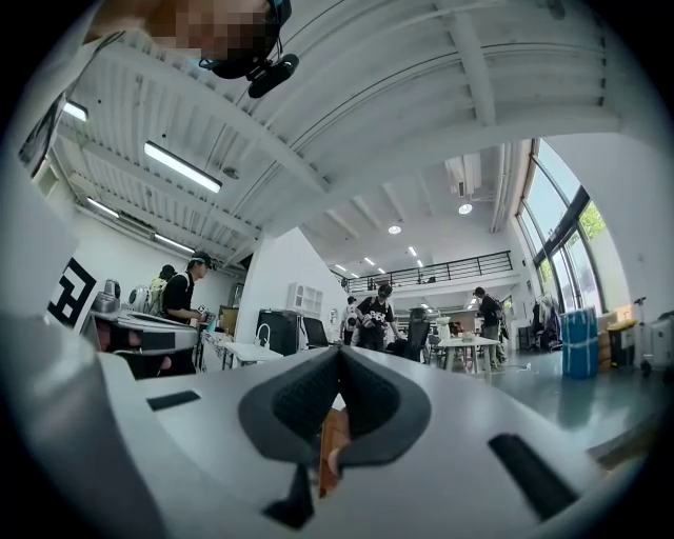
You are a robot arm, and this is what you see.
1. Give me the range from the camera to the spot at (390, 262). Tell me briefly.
Around 7.47 m.
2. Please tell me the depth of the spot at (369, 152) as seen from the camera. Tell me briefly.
Approximately 1.51 m.
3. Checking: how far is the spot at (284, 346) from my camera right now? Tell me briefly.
It's 2.21 m away.
